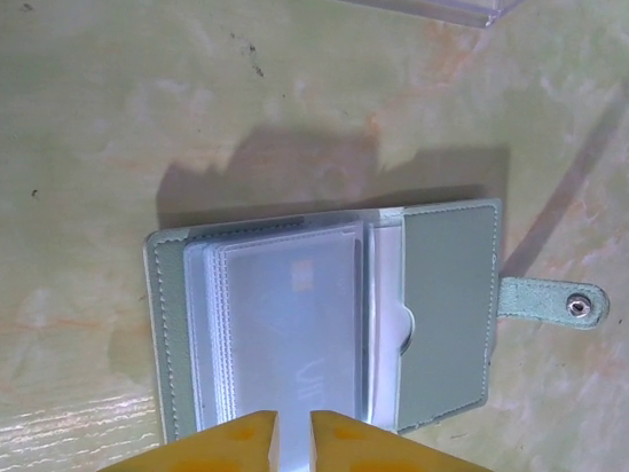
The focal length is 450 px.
Check: the wallet lies to the left of the end effector?
a) No b) Yes
Answer:
a
Estimate how far from the lens the wallet is.
a) 18 cm b) 28 cm
Answer:
a
